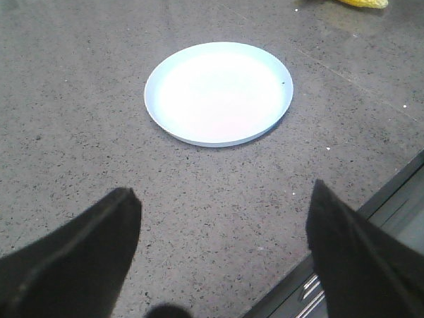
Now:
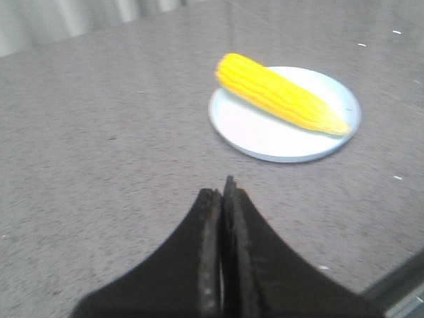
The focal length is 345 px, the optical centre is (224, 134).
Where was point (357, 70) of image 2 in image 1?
[290, 39]
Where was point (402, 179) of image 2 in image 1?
[332, 149]
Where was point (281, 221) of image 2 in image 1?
[219, 207]
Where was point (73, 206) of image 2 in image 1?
[2, 219]
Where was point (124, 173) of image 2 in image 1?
[55, 175]
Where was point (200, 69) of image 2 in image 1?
[131, 49]
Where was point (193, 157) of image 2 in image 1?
[128, 150]
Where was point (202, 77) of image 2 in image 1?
[133, 58]
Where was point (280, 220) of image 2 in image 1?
[218, 206]
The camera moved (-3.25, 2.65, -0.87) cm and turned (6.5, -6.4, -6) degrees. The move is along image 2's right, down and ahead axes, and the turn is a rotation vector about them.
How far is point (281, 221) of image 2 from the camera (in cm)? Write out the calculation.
Same point in image 1: (219, 207)
Lens distortion: small
Without the rotation = (219, 207) rotated by (-6.5, 6.4, 6) degrees = (248, 250)
Shift in x = 248 - 281 = -33 px
Pixels from centre = 248 - 224 = 24 px
Depth = (focal length * move right - pixels from centre * move ahead) / shift = (345 * (-3.25) - 24 * (-0.87)) / (-33) = (-1121.25 - (-20.88)) / (-33) = -1100.37 / (-33) = 33.3 cm
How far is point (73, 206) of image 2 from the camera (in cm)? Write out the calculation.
Same point in image 1: (2, 219)
Lens distortion: small
Without the rotation = (2, 219) rotated by (-6.5, 6.4, 6) degrees = (38, 234)
Shift in x = 38 - 73 = -35 px
Pixels from centre = 38 - 224 = -186 px
Depth = (focal length * move right - pixels from centre * move ahead) / shift = (345 * (-3.25) - (-186) * (-0.87)) / (-35) = (-1121.25 - 161.82) / (-35) = -1283.07 / (-35) = 36.7 cm
